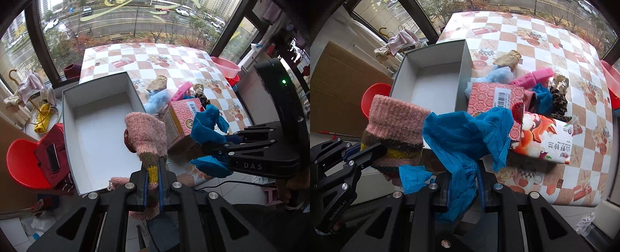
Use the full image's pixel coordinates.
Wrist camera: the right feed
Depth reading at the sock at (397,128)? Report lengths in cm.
12.0 cm

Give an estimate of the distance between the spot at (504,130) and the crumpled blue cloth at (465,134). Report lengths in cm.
3.2 cm

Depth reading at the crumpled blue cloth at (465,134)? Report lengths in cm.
9.5 cm

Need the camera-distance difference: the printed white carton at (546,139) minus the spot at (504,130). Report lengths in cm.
10.8 cm

